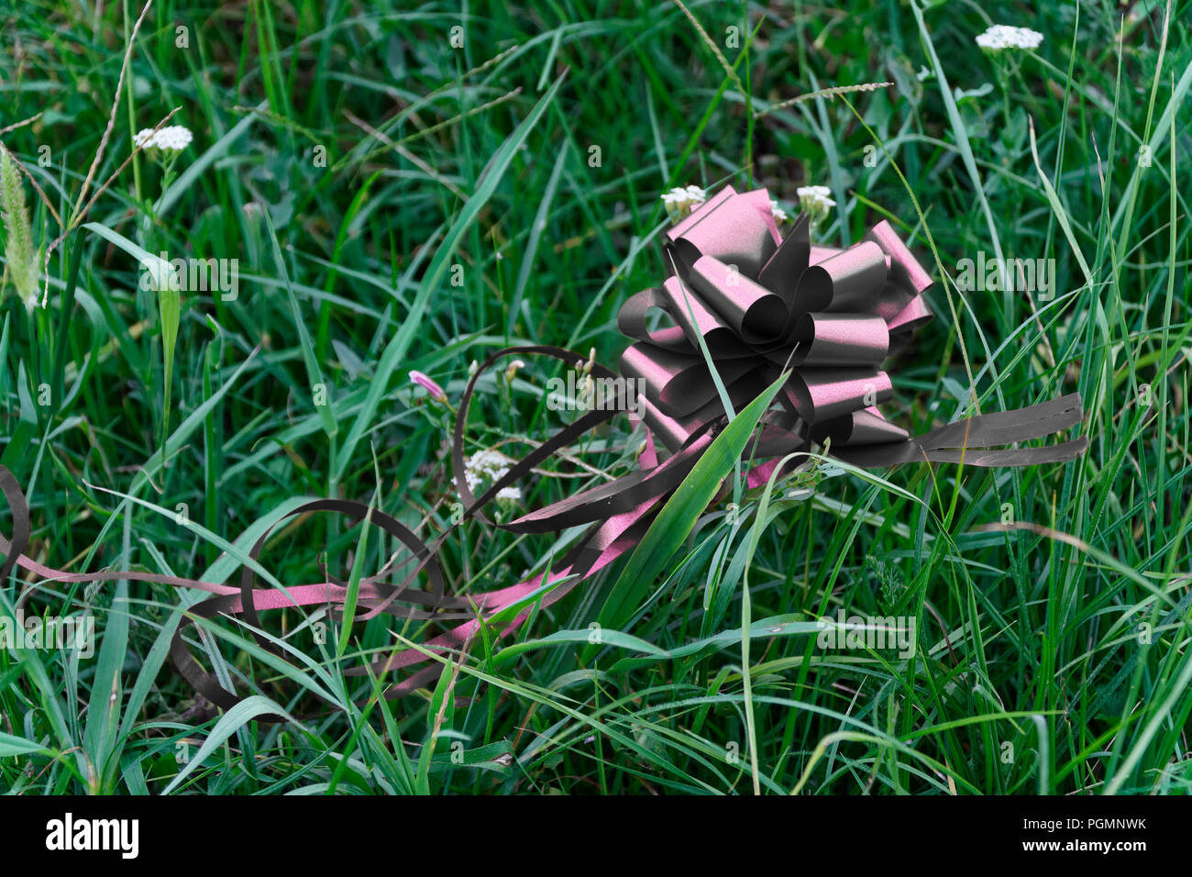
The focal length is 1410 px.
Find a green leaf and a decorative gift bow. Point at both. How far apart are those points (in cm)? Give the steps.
Green leaf: pixel (680, 513), depth ≈ 53.5 cm
Decorative gift bow: pixel (805, 337), depth ≈ 54.6 cm
Offset across the image ≈ 8.3 cm
Depth offset = 54.6 − 53.5 = 1.1 cm
Total distance = √(offset across the image² + depth offset²) = √(8.3² + 1.1²) = 8.4 cm
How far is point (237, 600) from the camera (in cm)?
56.1
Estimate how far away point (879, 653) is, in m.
0.56
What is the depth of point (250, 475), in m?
0.68
